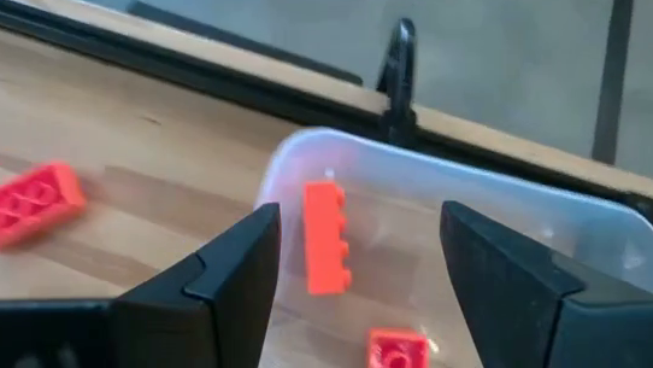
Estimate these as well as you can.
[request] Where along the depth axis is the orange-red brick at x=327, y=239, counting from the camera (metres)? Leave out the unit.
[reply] 0.229
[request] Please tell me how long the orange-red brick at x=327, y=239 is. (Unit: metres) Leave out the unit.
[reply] 0.066
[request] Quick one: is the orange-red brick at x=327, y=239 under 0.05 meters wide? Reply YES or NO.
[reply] YES
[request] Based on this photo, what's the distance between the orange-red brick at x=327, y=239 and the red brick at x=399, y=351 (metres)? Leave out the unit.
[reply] 0.073
